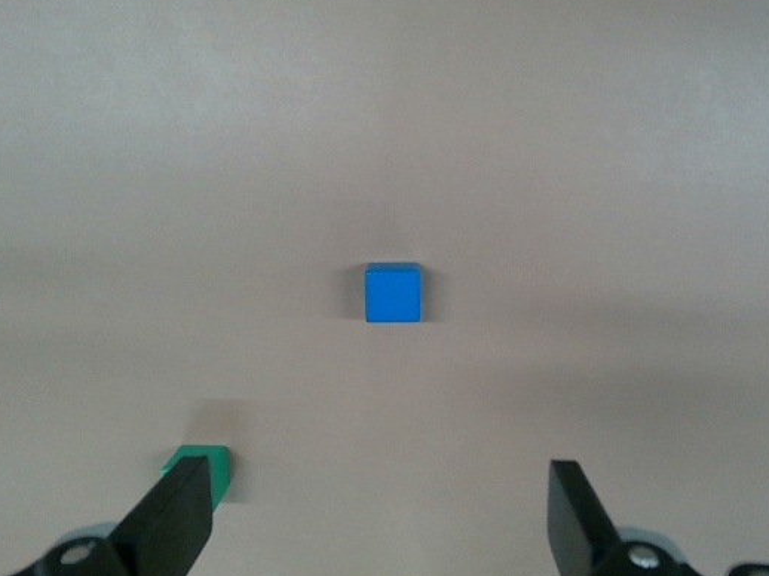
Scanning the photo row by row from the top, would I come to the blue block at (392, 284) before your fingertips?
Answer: Yes
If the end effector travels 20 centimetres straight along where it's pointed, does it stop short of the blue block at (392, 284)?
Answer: Yes
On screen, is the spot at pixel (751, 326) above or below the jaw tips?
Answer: Above
